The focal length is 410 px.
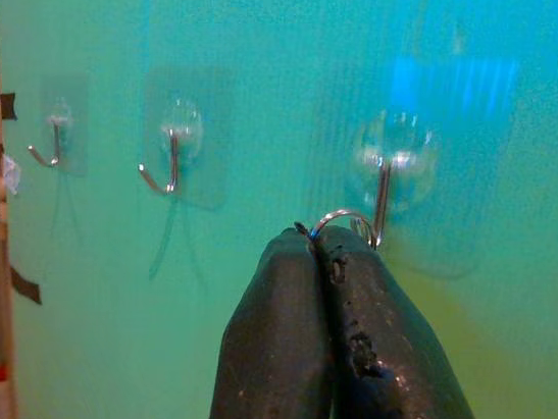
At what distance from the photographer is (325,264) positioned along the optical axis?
0.260 ft

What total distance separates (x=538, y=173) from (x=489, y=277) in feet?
0.11

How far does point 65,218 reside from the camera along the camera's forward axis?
28.6 centimetres

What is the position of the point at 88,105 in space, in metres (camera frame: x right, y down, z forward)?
(-0.116, -0.063, 0.249)

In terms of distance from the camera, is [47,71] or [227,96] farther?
[47,71]

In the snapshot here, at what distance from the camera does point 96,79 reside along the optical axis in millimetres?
241

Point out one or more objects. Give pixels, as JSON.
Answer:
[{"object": "thin silver key ring", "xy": [344, 221]}, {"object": "clear-backed metal wall hook", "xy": [384, 188]}]

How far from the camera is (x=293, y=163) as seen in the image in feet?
0.54

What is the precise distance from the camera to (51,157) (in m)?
0.29

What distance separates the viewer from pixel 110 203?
248mm

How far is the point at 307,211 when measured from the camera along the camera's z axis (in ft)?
0.54

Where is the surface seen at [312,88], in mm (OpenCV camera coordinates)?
(13, -46, 156)

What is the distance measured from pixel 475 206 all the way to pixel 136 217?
0.583 ft

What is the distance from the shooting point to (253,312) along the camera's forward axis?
2.67 inches

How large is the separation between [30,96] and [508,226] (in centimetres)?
31.4

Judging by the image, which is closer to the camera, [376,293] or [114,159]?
[376,293]

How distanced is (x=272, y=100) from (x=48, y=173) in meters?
0.20

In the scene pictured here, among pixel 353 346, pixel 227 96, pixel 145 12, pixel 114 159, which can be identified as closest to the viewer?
pixel 353 346
